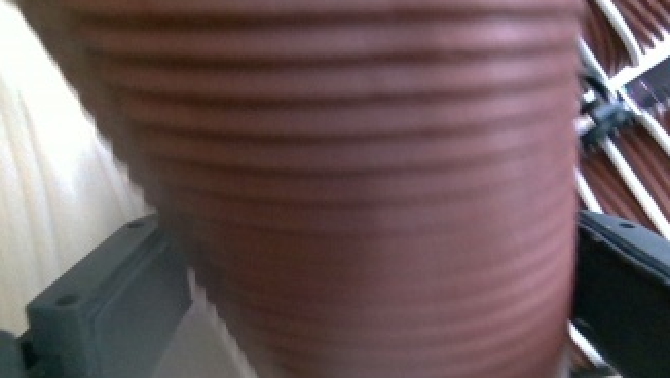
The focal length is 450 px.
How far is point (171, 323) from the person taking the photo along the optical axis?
0.087 metres

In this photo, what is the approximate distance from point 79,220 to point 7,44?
68 mm

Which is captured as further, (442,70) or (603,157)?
(603,157)

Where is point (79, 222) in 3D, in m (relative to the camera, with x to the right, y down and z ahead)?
(-0.075, 0.010, 0.130)

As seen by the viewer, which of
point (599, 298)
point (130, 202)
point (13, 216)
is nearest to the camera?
point (599, 298)

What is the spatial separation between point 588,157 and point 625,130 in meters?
0.016

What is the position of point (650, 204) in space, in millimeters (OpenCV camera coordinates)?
(103, 5, 145)

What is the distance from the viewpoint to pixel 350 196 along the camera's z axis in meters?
0.053

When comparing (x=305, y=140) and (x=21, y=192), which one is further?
(x=21, y=192)

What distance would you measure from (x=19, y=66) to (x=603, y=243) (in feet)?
0.561

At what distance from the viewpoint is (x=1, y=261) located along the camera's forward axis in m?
0.110

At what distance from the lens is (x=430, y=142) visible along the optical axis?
5.2 cm

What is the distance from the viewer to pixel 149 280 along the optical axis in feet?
0.252

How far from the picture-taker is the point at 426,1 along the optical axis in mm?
49

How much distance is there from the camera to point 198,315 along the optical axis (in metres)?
0.140

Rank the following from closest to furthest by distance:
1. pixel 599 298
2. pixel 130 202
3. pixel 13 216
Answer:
pixel 599 298, pixel 13 216, pixel 130 202

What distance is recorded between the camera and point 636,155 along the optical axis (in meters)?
0.157

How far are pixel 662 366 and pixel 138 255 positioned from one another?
0.083 metres

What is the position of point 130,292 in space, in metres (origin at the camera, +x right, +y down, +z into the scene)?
(-0.033, 0.017, 0.071)

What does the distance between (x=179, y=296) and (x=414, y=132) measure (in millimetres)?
62

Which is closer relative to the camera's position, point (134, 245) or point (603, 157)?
point (134, 245)

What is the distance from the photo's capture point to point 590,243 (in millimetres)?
77
